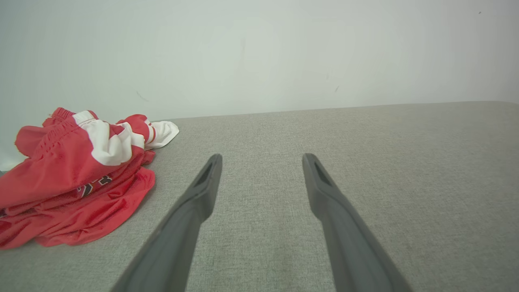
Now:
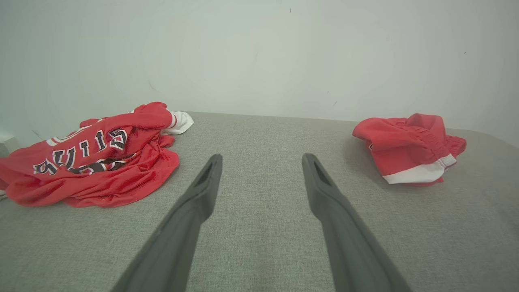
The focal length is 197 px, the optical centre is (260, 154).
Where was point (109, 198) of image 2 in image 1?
[77, 235]
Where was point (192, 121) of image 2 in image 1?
[177, 130]
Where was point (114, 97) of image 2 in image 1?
[105, 112]
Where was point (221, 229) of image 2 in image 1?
[198, 264]
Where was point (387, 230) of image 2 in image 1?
[403, 248]
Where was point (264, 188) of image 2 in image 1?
[250, 205]
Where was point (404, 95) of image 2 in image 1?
[414, 70]
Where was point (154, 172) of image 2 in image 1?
[124, 198]
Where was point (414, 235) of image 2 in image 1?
[437, 250]
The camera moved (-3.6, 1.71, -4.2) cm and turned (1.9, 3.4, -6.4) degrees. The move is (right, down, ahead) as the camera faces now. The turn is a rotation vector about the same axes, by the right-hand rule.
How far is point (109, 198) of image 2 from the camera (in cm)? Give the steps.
Match in image 1: (77, 235)
Lens distortion: too large to triangulate
Depth ≈ 22.5 cm
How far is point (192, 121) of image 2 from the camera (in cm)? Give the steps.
Match in image 1: (177, 130)
Lens distortion: small
With the camera's turn undone = (177, 130) rotated by (-1.9, -3.4, 6.4) degrees = (166, 126)
Parallax in x = 166 - 192 = -26 px
Pixels from centre = 166 - 260 = -94 px
Depth = (focal length * move right - pixels from centre * move ahead) / parallax = (197 * (-3.6) - (-94) * (-4.2)) / (-26) = (-709.2 - 394.8) / (-26) = -1104 / (-26) = 42.5 cm
